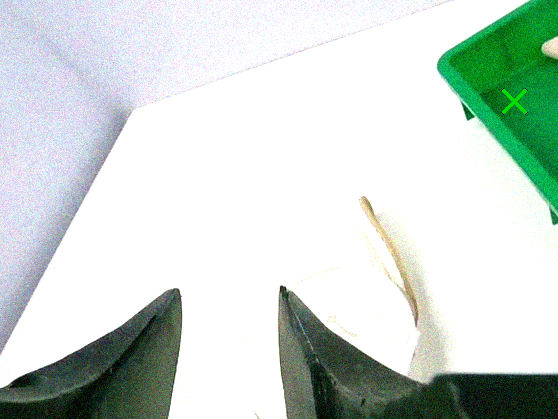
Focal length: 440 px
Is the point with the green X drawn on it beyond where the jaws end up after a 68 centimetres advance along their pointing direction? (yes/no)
No.
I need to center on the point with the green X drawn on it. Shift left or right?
Right.
